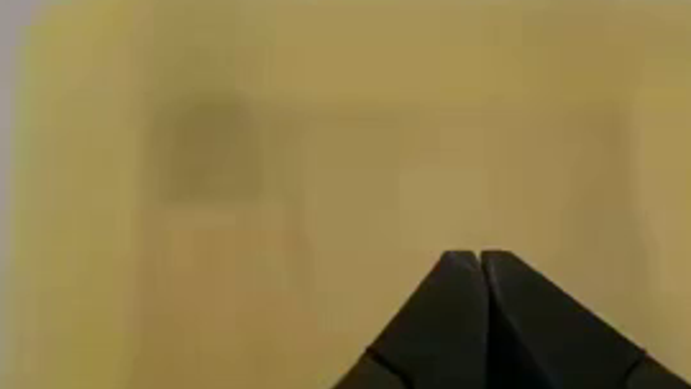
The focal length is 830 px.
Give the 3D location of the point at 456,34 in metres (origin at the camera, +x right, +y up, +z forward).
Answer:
(0.031, 0.044, 0.226)

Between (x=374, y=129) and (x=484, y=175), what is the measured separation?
0.032m

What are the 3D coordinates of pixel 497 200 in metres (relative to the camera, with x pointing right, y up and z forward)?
(0.041, -0.001, 0.221)

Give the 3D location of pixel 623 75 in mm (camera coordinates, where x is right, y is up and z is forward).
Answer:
(78, 33, 228)

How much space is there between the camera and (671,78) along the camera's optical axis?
228 mm

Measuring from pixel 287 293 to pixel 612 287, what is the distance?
0.280ft

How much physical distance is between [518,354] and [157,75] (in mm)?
161

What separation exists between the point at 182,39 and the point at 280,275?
67 mm

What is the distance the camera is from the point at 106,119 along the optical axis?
0.217 meters

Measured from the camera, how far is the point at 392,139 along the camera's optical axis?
22.1 cm

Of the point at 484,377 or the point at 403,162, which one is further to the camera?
the point at 403,162

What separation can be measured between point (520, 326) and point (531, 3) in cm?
16.5

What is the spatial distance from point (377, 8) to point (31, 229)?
10.5cm

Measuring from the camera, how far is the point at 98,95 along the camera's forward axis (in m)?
0.218

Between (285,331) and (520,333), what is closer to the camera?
(520,333)

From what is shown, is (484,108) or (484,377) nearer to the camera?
(484,377)

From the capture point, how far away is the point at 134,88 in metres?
0.219

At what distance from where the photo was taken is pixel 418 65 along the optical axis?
0.224m

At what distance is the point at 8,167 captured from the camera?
21.4cm

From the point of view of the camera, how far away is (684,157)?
0.226 m

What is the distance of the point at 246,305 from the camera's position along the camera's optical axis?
0.700 ft
